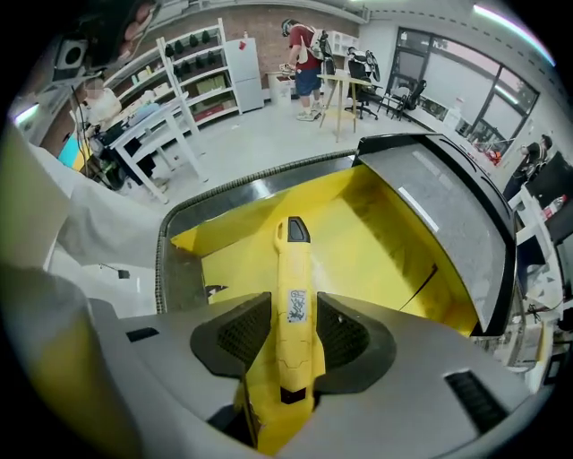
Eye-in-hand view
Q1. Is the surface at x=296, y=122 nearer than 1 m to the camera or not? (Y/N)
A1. N

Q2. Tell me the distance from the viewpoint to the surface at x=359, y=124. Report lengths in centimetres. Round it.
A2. around 176 cm

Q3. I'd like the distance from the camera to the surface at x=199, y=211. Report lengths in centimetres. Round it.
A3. around 18 cm

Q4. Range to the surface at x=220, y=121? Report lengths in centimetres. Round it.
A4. around 211 cm

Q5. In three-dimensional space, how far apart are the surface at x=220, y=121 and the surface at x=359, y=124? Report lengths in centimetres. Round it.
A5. around 262 cm

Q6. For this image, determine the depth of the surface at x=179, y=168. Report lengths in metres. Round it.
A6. around 1.36 m

